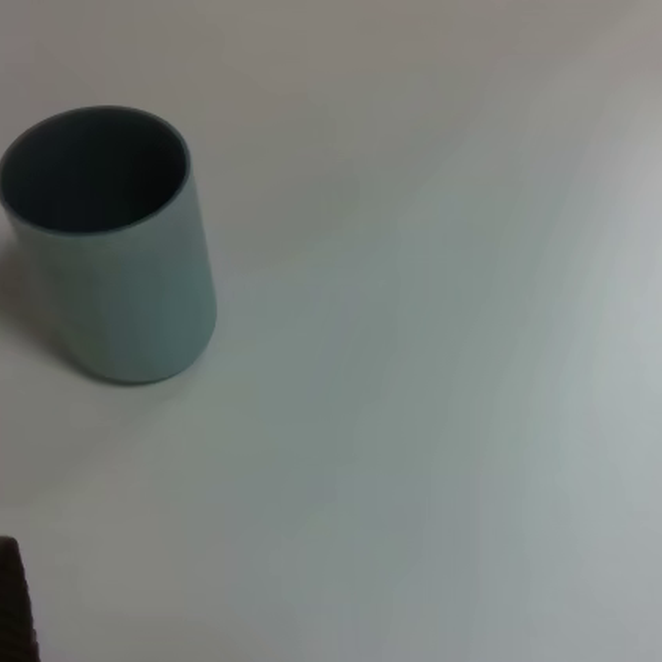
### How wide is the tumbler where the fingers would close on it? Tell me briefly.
Close to 6.3 centimeters.

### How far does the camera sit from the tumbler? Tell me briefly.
30.9 centimeters from the camera.

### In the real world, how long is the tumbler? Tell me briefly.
Best guess, 10.8 centimeters.

